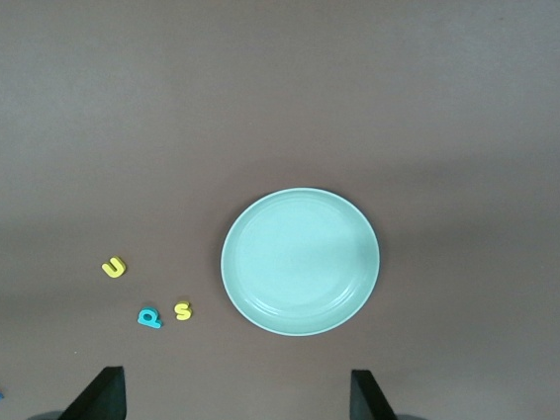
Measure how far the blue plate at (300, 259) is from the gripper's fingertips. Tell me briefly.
33.9 cm away.
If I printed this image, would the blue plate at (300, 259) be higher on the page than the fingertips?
Yes.
